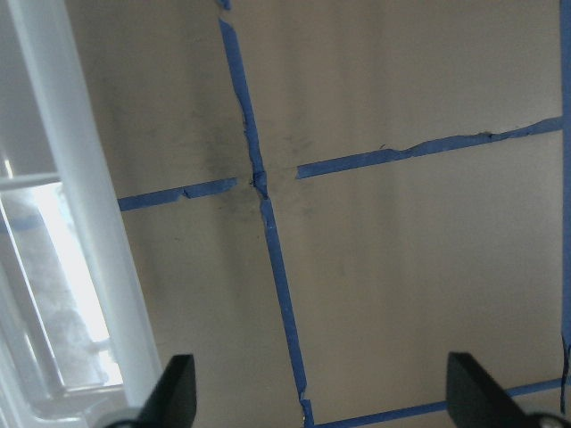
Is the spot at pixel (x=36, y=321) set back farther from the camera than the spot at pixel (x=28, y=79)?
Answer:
yes
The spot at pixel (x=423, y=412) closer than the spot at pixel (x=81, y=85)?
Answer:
no
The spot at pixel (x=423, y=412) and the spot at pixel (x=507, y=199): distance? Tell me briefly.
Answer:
Straight-line distance, the spot at pixel (x=423, y=412) to the spot at pixel (x=507, y=199): 20.8 centimetres.
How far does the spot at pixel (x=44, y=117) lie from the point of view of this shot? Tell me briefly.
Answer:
Looking through the camera, the spot at pixel (x=44, y=117) is about 29.3 centimetres away.
